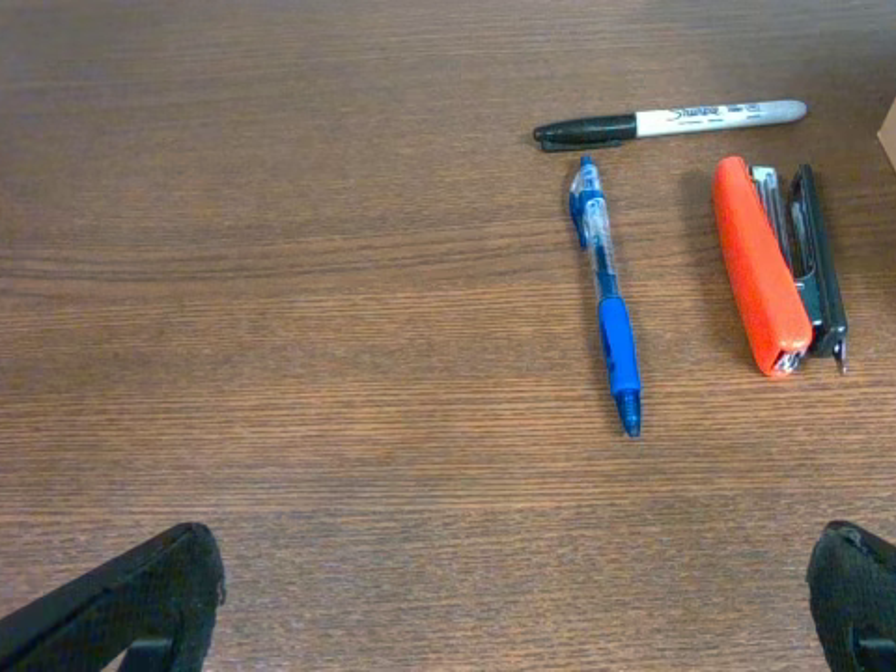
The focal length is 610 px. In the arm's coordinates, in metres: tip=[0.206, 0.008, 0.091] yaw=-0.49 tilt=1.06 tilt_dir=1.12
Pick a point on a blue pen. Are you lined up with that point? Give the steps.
Blue pen: pixel (588, 208)
Going straight down, the gripper lands at: (540, 646)
Error right in the picture: about 0.023 m
Error up in the picture: about 0.174 m
Picture right, in the arm's axes = (cos(yaw), sin(yaw)) = (cos(-0.49), sin(-0.49)) = (0.882, -0.471)
Picture up, in the arm's axes = (-sin(yaw), cos(yaw)) = (0.471, 0.882)
Move = error right * picture right + error up * picture up = 0.023 * (0.882, -0.471) + 0.174 * (0.471, 0.882) = (0.102, 0.143) m
Target = tip + move = (0.206, 0.008) + (0.102, 0.143) = (0.308, 0.151) m
Length of the move = sqrt(0.102^2 + 0.143^2) = 0.176 m
Lined up (within 0.02 m)? 0.176 >= 0.02, so no
